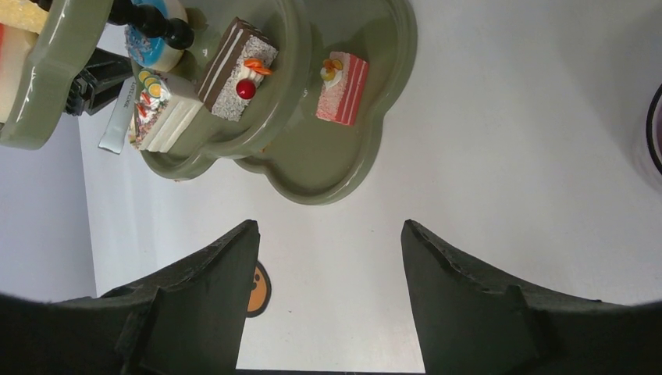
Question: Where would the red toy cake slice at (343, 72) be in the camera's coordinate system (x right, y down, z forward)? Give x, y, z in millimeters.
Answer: (9, -109, 316)

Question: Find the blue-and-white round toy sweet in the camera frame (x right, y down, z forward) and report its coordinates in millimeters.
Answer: (-156, -115, 286)

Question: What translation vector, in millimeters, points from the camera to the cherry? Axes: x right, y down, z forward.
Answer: (-58, -66, 224)

